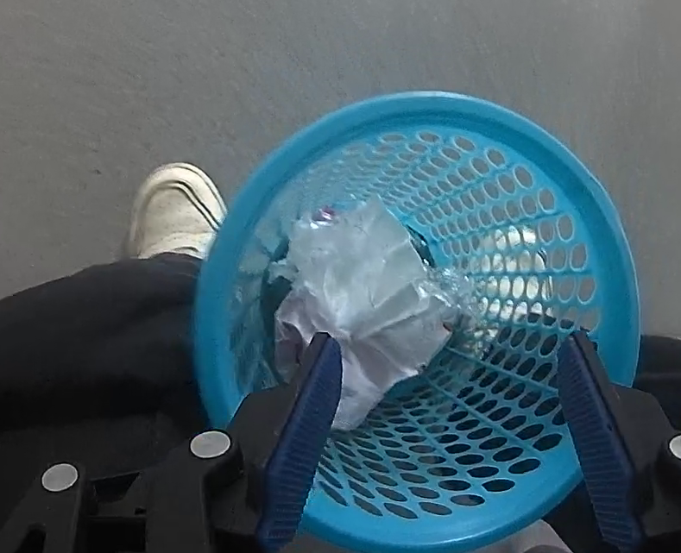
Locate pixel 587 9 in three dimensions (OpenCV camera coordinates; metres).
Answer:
(0.293, -0.326, 0.539)

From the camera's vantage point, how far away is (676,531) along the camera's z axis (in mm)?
60

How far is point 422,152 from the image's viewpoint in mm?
335

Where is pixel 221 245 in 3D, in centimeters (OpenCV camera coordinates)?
(-5.7, -1.4, 25.0)

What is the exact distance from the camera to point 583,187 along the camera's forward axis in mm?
292

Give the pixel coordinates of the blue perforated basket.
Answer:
(511,498)

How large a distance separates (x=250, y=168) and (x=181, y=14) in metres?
0.17

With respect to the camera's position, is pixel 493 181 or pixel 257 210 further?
pixel 493 181

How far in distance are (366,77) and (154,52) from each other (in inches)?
8.36

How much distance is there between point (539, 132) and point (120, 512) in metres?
0.28

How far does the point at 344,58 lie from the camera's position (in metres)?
0.49

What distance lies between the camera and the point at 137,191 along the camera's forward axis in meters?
0.46

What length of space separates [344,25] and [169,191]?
0.785 feet

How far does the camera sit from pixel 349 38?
0.49 metres

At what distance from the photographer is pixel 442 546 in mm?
256

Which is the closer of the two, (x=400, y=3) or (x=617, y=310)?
(x=617, y=310)

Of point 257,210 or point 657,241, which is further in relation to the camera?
point 657,241

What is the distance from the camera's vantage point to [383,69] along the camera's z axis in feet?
1.64
